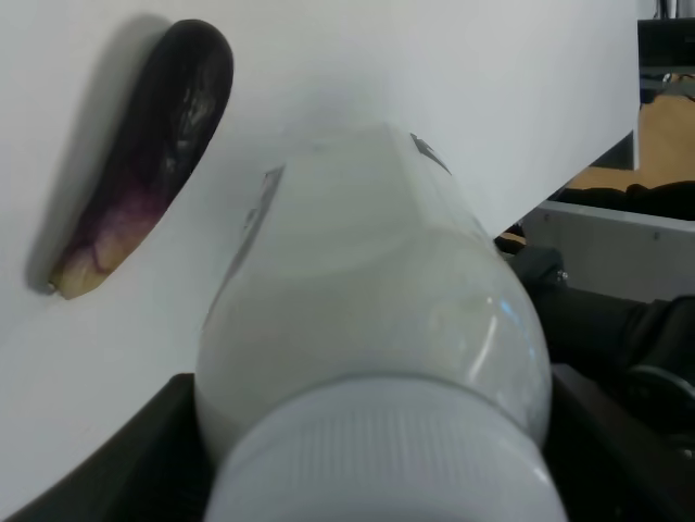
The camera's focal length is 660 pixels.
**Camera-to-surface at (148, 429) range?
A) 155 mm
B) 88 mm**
B

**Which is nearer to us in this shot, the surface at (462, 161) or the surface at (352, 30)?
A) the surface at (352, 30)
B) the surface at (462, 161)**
A

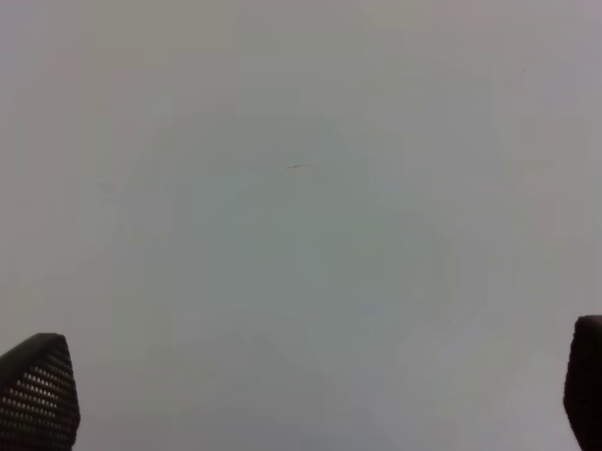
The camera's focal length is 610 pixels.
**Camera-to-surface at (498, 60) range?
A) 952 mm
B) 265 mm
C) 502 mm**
C

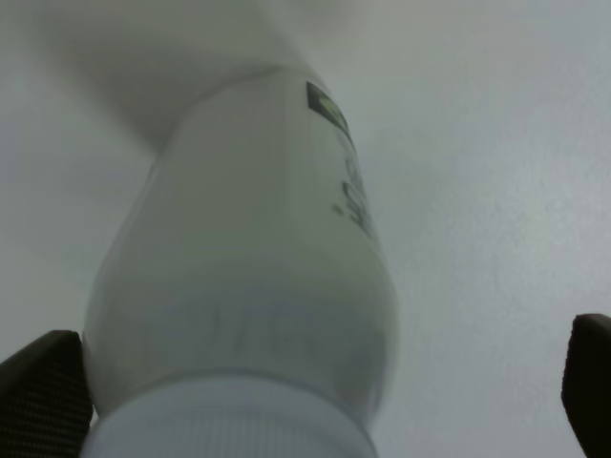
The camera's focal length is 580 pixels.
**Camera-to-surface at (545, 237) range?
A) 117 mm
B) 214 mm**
B

